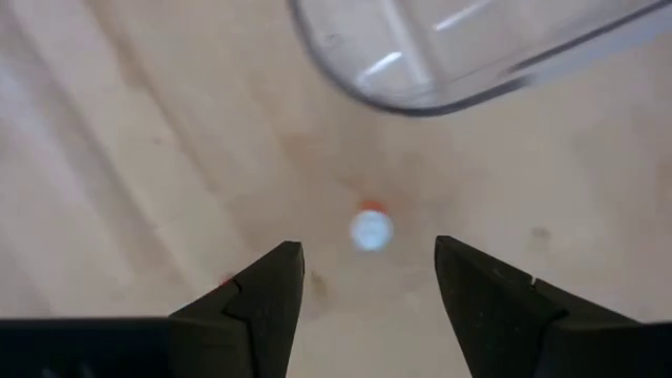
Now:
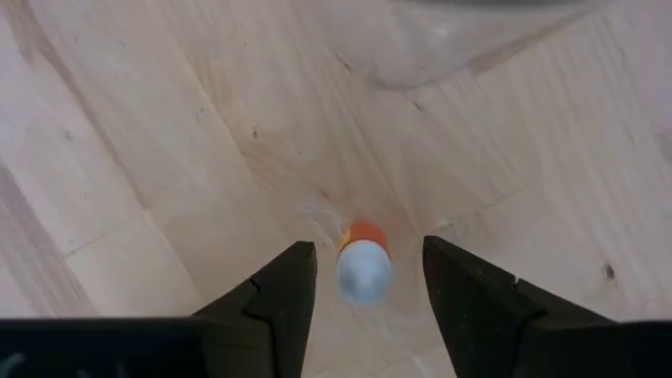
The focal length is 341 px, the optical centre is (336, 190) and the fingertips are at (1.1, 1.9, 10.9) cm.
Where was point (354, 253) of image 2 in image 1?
[364, 219]
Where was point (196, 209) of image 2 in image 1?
[251, 192]
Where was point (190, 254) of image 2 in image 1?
[245, 224]
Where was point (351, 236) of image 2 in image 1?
[362, 207]
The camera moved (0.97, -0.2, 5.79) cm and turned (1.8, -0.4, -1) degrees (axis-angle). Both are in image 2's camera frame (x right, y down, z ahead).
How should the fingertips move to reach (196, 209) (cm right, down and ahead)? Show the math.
Same point in image 1: (251, 192)
Lens distortion: small
With the camera's turn undone = (251, 192) rotated by (-1.8, 0.4, 1) degrees = (253, 201)
Shift in x = 253 - 196 = 57 px
Pixels from centre = 253 - 336 = -83 px
Depth = (focal length × move right - pixels from centre × move ahead) / shift = (341 × 0.97 - (-83) × 5.79) / 57 = (330.77 - (-480.57)) / 57 = 811.34 / 57 = 14.2 cm
Right of the camera = (x - centre x) × depth / focal length = (196 - 336) × 14.2 / 341 = -5.8 cm
Down from the camera = (y - centre y) × depth / focal length = (209 - 190) × 14.2 / 341 = 0.8 cm
From the fingertips = (right, down, depth) - fingertips = (-5.8, 0.8, 14.2) - (1.1, 1.9, 10.9) = (-6.9, -1.1, 3.3) cm
Between the fingers? no
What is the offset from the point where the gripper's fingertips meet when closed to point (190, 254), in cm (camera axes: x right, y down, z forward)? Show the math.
Same point in image 1: (245, 224)
Lens distortion: small
With the camera's turn undone = (245, 224) rotated by (-1.8, 0.4, 1) degrees = (247, 233)
Shift in x = 247 - 190 = 57 px
Pixels from centre = 247 - 336 = -89 px
Depth = (focal length × move right - pixels from centre × move ahead) / shift = (341 × 0.97 - (-89) × 5.79) / 57 = (330.77 - (-515.31)) / 57 = 846.08 / 57 = 14.8 cm
Right of the camera = (x - centre x) × depth / focal length = (190 - 336) × 14.8 / 341 = -6.3 cm
Down from the camera = (y - centre y) × depth / focal length = (254 - 190) × 14.8 / 341 = 2.8 cm
From the fingertips = (right, down, depth) - fingertips = (-6.3, 2.8, 14.8) - (1.1, 1.9, 10.9) = (-7.4, 0.9, 3.9) cm
Between the fingers? no
